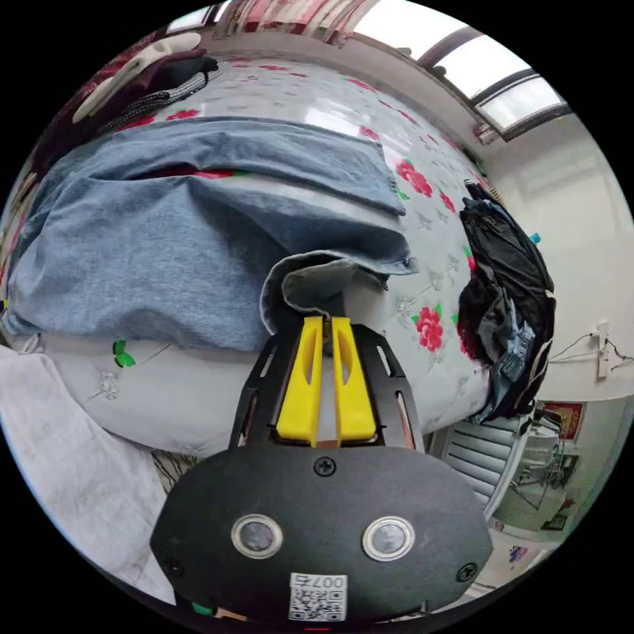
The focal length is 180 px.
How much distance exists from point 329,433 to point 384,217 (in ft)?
1.035

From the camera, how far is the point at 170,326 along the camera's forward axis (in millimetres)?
140

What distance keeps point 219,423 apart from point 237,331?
0.092 metres

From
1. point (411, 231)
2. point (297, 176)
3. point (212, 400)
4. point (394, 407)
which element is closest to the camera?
point (394, 407)

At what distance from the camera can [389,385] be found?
73 mm

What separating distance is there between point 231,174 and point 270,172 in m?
0.052

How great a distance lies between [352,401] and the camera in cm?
6.7

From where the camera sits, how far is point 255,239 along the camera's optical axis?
0.179 metres

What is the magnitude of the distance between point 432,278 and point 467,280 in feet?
0.500

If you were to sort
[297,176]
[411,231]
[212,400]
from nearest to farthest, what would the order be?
[212,400] → [297,176] → [411,231]

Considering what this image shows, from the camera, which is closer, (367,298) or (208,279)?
(208,279)

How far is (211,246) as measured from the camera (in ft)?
0.537

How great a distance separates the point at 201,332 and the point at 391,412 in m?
0.165

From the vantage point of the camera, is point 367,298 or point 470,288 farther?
point 470,288

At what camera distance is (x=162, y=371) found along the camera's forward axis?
134mm

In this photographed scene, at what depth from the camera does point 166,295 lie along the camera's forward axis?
14.4 cm

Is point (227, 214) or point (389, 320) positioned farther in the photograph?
point (389, 320)

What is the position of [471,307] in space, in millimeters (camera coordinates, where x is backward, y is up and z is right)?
(-305, 34, 315)

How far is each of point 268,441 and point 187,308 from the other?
0.152 metres

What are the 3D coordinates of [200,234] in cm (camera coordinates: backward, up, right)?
(-16.0, 9.5, -12.6)

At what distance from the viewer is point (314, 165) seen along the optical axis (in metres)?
0.213

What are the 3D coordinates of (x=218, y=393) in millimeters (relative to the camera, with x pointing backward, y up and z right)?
(-151, -65, -94)

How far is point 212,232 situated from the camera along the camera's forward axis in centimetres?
16.5
